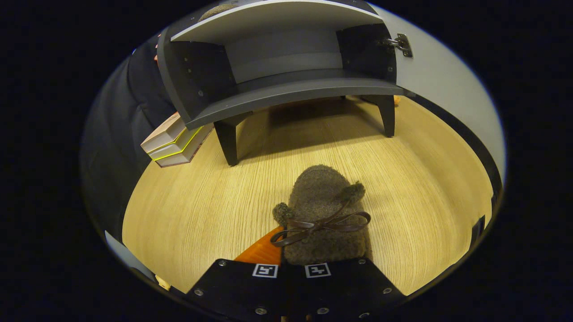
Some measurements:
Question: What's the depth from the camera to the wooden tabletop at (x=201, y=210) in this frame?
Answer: Roughly 18.7 centimeters.

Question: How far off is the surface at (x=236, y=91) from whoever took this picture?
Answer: 23.1 centimeters, roughly.

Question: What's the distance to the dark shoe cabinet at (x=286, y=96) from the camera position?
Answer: It's roughly 15.2 centimeters from the lens.

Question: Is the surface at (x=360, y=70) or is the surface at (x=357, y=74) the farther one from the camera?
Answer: The surface at (x=360, y=70) is further.

